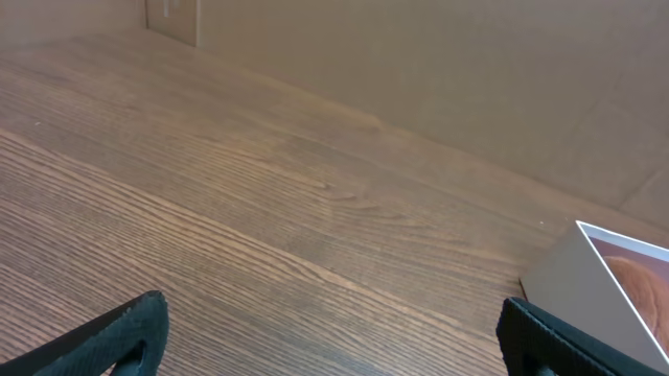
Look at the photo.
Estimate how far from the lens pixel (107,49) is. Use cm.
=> 53.6 centimetres.
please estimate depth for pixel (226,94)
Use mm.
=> 526 millimetres.
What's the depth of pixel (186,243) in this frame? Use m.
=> 0.290 metres.
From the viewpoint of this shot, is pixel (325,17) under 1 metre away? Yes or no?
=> Yes.
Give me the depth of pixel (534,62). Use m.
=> 0.502 metres.
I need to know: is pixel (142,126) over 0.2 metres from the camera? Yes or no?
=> Yes.
